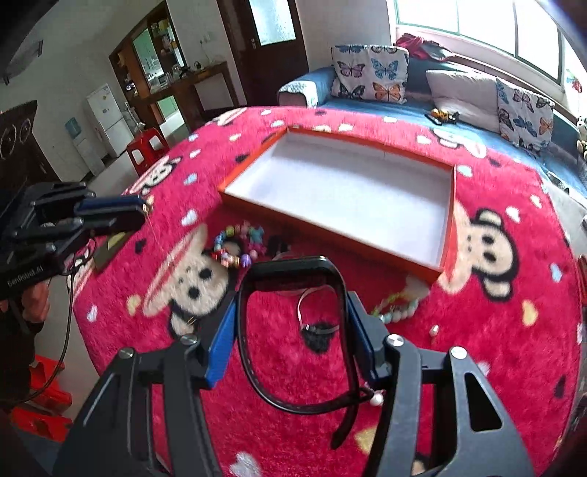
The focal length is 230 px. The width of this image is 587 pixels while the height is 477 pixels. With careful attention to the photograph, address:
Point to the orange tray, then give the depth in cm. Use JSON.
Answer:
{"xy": [446, 235], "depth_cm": 20.8}

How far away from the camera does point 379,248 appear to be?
203mm

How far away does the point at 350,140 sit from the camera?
1.100 ft

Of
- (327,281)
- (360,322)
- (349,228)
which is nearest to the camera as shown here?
(360,322)

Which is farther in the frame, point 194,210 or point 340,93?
point 340,93

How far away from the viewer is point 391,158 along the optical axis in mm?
313

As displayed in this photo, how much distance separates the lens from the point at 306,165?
1.125 ft

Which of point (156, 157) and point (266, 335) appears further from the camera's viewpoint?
point (156, 157)

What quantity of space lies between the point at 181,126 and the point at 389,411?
3991 mm

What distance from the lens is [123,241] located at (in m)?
0.32

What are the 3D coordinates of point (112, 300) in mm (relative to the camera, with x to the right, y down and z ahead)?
(-276, 92, 250)

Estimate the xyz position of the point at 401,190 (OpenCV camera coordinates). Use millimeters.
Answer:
(148, -68, 279)

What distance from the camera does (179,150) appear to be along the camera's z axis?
1.675 ft

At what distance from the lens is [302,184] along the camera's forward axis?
1.039 ft

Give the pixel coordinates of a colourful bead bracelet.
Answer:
(239, 246)

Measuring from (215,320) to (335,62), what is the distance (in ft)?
6.26

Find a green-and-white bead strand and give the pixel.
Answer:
[400,303]

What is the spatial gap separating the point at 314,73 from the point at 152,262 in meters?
1.70

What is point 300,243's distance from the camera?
256mm

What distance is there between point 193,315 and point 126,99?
4.93m
